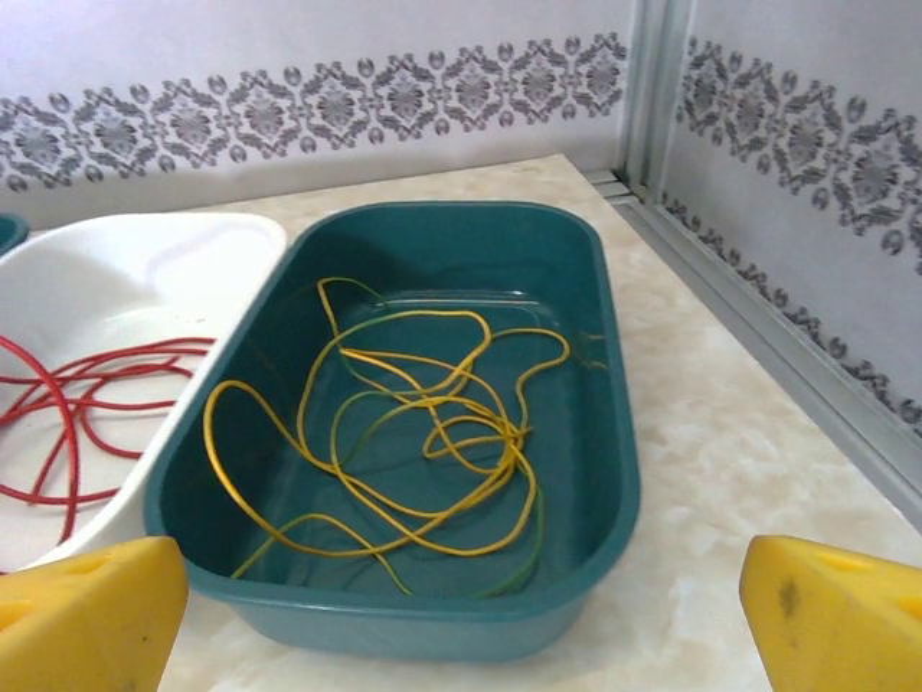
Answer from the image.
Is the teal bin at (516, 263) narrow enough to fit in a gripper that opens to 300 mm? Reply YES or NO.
YES
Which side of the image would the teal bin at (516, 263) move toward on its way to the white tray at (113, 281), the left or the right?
Left
